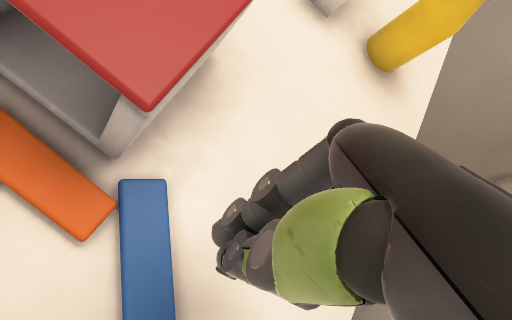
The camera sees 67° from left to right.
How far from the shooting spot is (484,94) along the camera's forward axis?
1295mm

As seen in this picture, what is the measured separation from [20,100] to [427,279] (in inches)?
9.40

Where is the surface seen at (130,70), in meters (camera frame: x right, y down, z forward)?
(-0.057, -0.040, 0.175)

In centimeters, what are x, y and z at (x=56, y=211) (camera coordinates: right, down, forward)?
(-11.0, 2.8, 21.4)

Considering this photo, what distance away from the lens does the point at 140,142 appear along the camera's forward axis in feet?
0.841

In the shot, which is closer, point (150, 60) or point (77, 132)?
point (150, 60)

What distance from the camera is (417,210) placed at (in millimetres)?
79

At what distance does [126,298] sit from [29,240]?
0.201 feet

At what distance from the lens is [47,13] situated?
0.537ft

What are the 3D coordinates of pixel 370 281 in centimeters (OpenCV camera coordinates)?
(2.5, 2.6, 8.4)

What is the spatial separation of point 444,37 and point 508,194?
31.0cm

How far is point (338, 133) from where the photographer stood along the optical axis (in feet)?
0.437

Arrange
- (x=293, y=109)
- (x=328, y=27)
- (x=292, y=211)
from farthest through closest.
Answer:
1. (x=328, y=27)
2. (x=293, y=109)
3. (x=292, y=211)

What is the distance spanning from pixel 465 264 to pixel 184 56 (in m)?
0.160

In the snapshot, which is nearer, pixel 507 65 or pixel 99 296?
pixel 99 296

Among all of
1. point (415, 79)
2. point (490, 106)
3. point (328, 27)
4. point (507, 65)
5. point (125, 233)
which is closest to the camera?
point (125, 233)

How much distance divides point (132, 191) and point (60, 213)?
0.041 metres

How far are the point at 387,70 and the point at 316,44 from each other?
0.087 metres

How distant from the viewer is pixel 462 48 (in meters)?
1.214

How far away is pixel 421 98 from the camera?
42.7cm

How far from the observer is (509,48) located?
114.8 centimetres

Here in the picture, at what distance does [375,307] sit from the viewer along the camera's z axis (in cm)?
41.8

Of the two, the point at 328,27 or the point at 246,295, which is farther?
the point at 328,27
